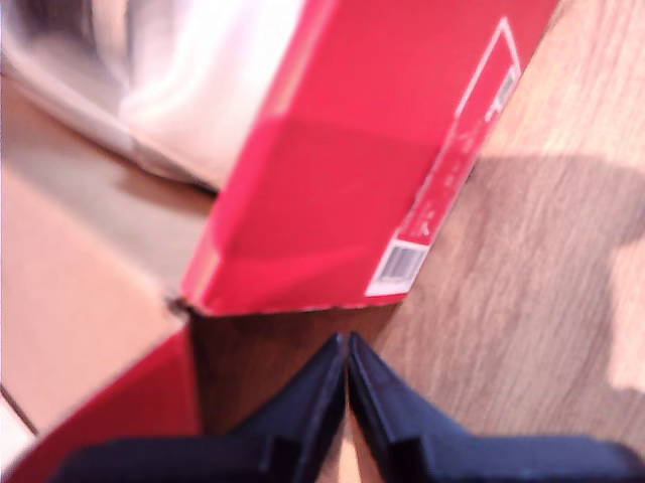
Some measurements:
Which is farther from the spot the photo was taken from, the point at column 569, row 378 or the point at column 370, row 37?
the point at column 569, row 378
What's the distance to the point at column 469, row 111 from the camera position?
~12.5 cm
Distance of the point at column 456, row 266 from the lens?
~16.9 cm
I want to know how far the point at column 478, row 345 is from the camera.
~16.4 cm
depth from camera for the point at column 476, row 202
~16.7 cm
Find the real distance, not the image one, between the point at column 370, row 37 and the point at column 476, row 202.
~10.2 cm
